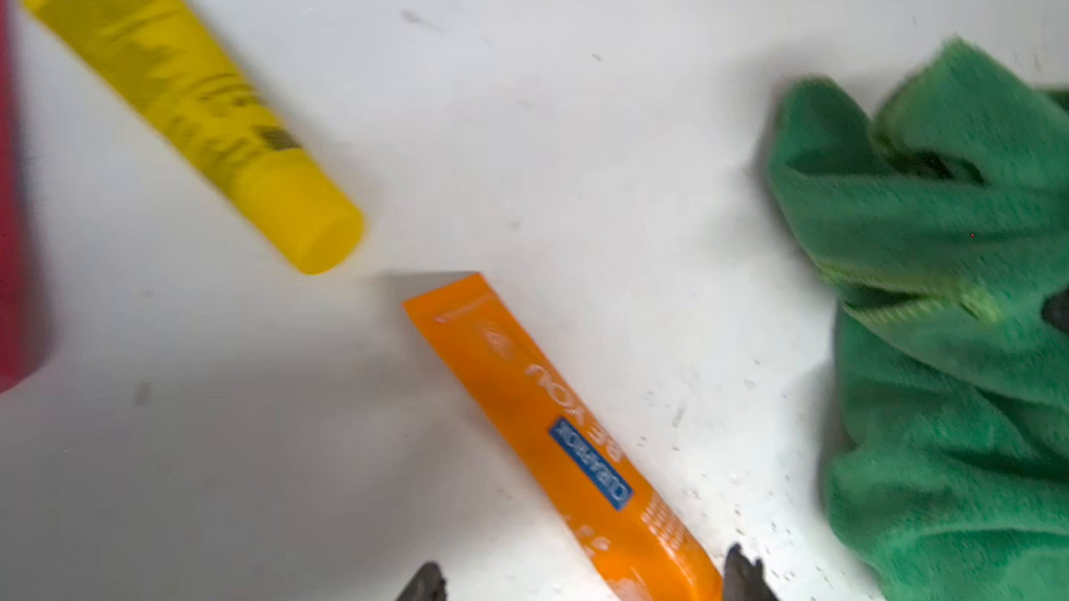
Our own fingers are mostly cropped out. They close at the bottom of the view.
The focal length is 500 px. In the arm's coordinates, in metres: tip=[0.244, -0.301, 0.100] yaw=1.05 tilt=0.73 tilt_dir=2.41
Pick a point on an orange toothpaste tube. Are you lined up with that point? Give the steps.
Orange toothpaste tube: pixel (564, 461)
Spot straight below the gripper: (535, 508)
Gap right in the image ≈ 0.007 m
Gap up in the image ≈ 0.017 m
Image right, in the arm's axes = (cos(yaw), sin(yaw)) = (cos(1.05), sin(1.05)) = (0.498, 0.867)
Image up, in the arm's axes = (-sin(yaw), cos(yaw)) = (-0.867, 0.498)
Move = gap right × image right + gap up × image up = 0.007 × (0.498, 0.867) + 0.017 × (-0.867, 0.498) = (-0.011, 0.015) m
Goal = tip + move = (0.244, -0.301) + (-0.011, 0.015) = (0.233, -0.286) m
Length of the move = √((-0.011)² + 0.015²) = 0.019 m
Lined up (within 0.02 m)? 0.019 < 0.02, so yes
